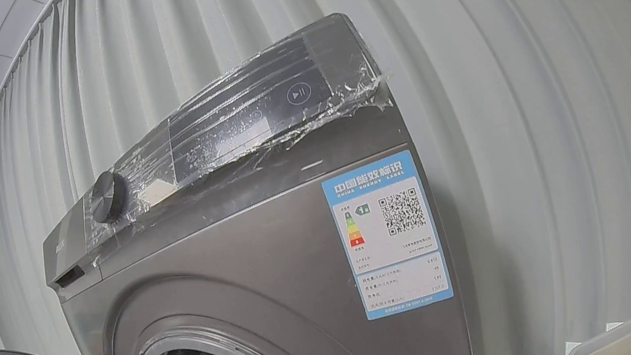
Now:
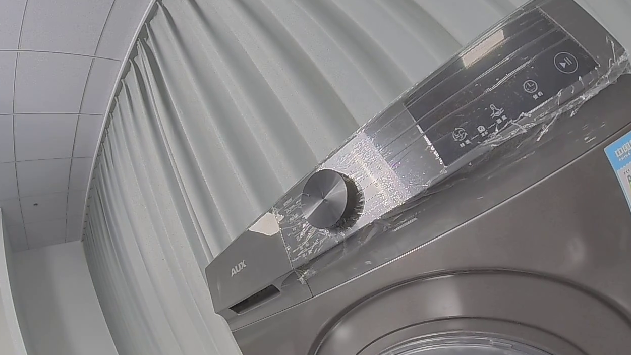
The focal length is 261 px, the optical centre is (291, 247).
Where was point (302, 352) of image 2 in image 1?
[101, 328]
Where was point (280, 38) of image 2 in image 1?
[189, 19]
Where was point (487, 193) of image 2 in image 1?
[207, 212]
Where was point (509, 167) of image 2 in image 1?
[226, 191]
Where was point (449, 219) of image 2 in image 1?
[181, 230]
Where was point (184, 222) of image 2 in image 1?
[64, 188]
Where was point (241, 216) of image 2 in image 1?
hidden
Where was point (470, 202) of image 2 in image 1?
[195, 217]
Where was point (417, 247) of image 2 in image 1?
[161, 250]
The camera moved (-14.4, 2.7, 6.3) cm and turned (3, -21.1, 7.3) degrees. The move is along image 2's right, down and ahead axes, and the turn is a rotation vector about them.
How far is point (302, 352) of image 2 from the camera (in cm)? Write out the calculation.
Match in image 1: (101, 328)
Lens distortion: too large to triangulate
Depth by eye ≈ 33.8 cm
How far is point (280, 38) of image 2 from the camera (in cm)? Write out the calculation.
Match in image 1: (189, 19)
Lens distortion: too large to triangulate
Depth by eye ≈ 87.7 cm
